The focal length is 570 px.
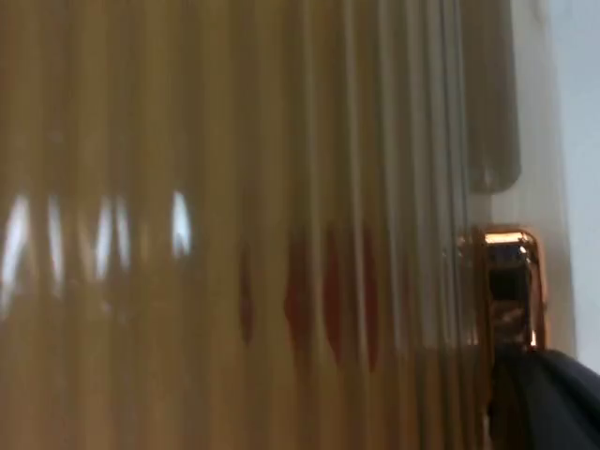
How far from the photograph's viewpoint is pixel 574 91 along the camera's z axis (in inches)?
10.40
